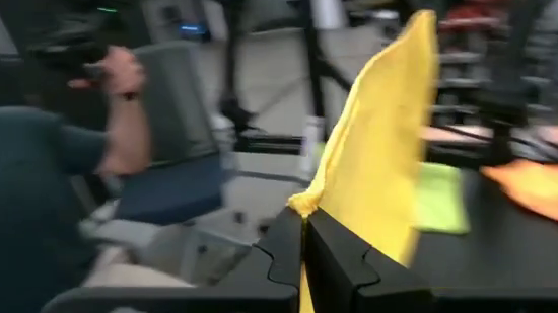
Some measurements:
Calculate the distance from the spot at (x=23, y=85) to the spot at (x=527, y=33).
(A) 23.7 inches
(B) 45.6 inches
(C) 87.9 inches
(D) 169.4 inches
C
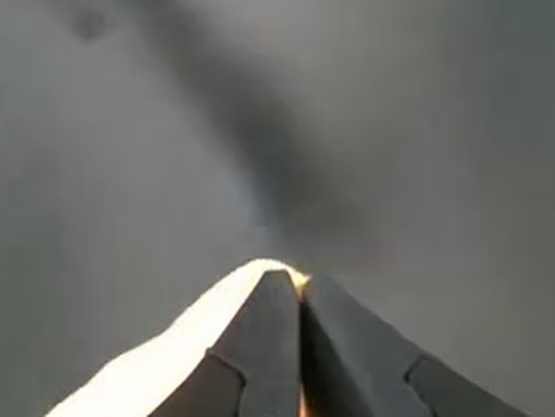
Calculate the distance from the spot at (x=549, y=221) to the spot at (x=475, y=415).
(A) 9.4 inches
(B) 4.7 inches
A
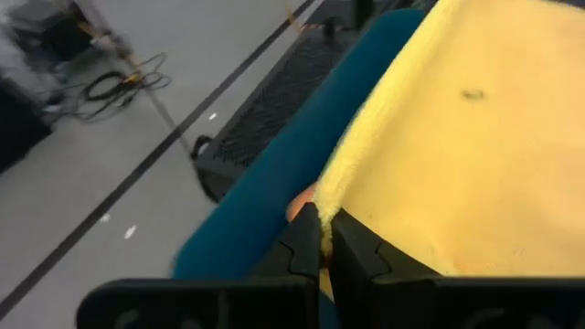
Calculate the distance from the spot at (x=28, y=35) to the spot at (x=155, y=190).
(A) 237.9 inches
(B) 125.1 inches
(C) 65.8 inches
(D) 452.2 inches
C
